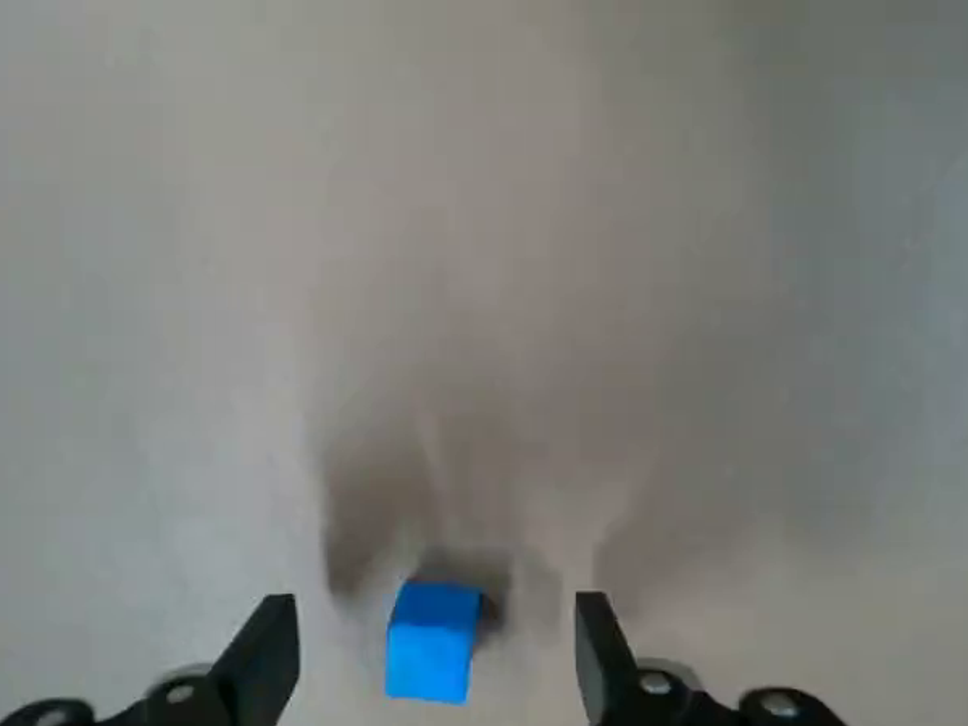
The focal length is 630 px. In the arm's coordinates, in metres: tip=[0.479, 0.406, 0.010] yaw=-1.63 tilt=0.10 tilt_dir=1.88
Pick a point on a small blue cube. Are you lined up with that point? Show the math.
Small blue cube: pixel (433, 642)
Where the gripper would land: (440, 608)
Offset right in the image ≈ 0.001 m
Offset up in the image ≈ 0.003 m
Image right, in the arm's axes = (cos(yaw), sin(yaw)) = (cos(-1.63), sin(-1.63)) = (-0.059, -0.998)
Image up, in the arm's axes = (-sin(yaw), cos(yaw)) = (0.998, -0.059)
Move = offset right · image right + offset up · image up = 0.001 · (-0.059, -0.998) + 0.003 · (0.998, -0.059) = (0.003, -0.001) m
Target = tip + move = (0.479, 0.406) + (0.003, -0.001) = (0.482, 0.405) m
Distance to move = √(0.003² + (-0.001)²) = 0.003 m
Lined up (within 0.02 m)? 0.003 < 0.02, so yes
